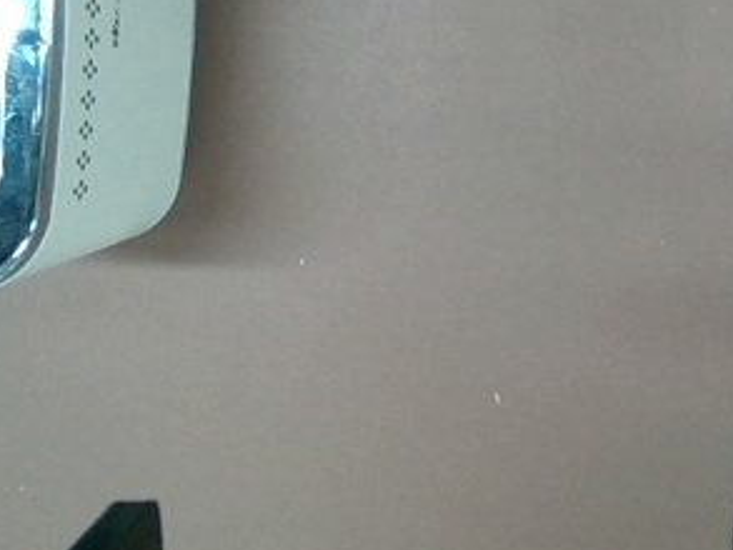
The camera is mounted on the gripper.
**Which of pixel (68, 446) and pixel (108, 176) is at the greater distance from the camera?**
Pixel (68, 446)

